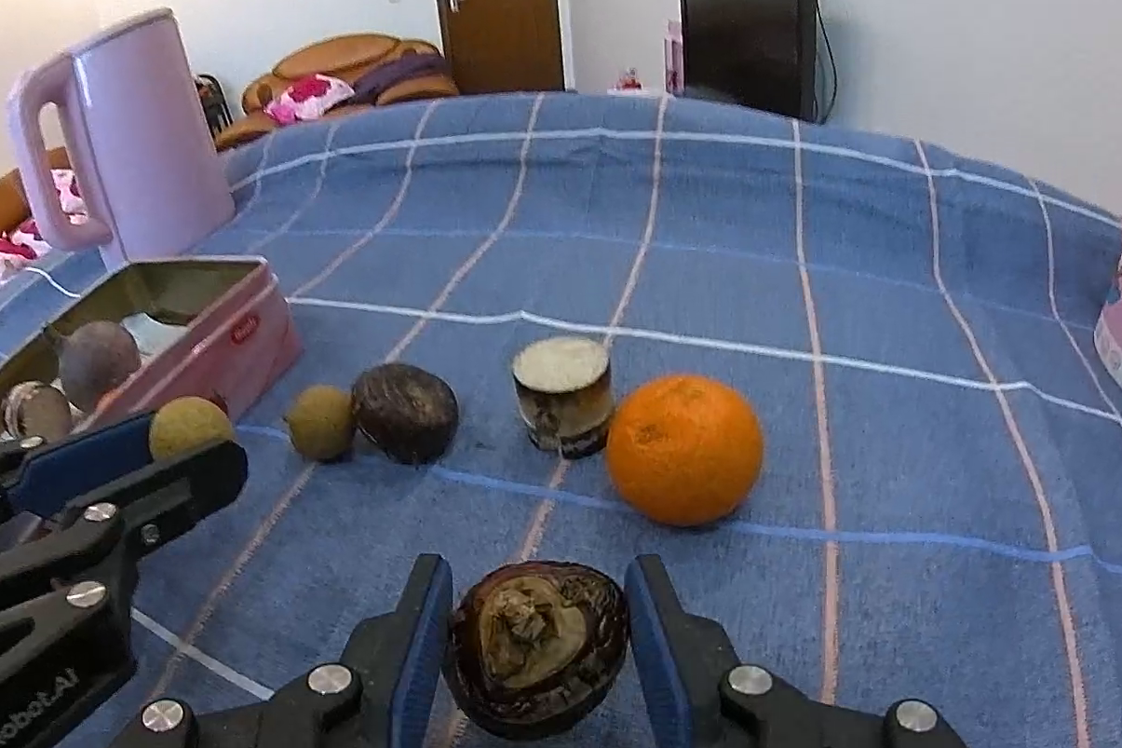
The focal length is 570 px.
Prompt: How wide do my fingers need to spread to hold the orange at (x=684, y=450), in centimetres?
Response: 4.5 cm

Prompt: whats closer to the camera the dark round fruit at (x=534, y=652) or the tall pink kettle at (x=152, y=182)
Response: The dark round fruit, I think.

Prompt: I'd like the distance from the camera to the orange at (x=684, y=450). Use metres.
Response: Its depth is about 0.147 m.

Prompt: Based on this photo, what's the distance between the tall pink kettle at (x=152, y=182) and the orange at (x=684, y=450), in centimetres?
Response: Roughly 45.1 cm.

